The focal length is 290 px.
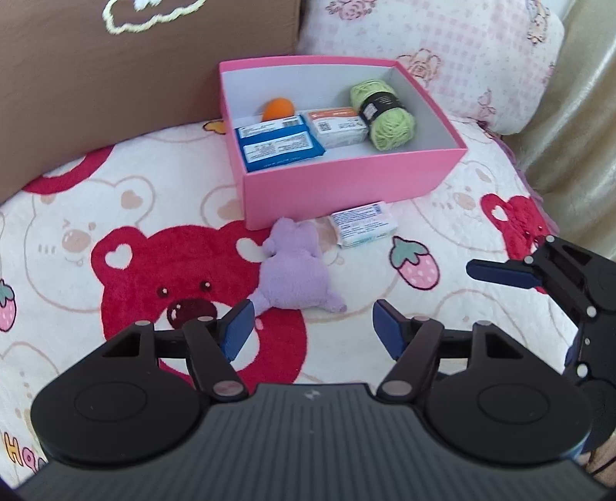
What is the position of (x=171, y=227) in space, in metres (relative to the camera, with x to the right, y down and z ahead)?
(-0.167, -0.012, 0.316)

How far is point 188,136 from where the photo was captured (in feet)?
1.244

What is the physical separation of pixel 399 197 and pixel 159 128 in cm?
36.8

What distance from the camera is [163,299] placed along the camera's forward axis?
0.908 feet

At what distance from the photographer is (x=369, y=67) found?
391 millimetres

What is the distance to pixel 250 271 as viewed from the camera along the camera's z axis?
0.313 m

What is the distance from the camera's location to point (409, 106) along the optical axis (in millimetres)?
402

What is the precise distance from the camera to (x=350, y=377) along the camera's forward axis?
27.4 cm

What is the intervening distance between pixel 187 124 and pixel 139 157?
0.299ft

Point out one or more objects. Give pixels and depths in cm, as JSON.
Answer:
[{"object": "pink box", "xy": [347, 189], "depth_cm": 31.7}, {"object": "orange ball", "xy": [278, 109], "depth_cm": 39.2}, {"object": "small white packet", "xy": [362, 228], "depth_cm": 34.3}, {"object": "purple plush toy", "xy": [297, 276], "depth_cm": 28.7}, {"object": "bed", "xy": [116, 216], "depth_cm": 30.8}]

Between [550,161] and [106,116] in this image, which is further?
[550,161]

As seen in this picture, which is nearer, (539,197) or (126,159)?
(126,159)

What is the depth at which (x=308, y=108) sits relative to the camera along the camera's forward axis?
1.426 feet

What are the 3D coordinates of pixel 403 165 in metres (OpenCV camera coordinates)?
(0.105, -0.081, 0.308)

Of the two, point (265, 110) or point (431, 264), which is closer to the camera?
point (431, 264)

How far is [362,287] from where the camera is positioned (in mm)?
328

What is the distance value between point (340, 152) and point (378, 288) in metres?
0.205

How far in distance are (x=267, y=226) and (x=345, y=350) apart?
0.545ft
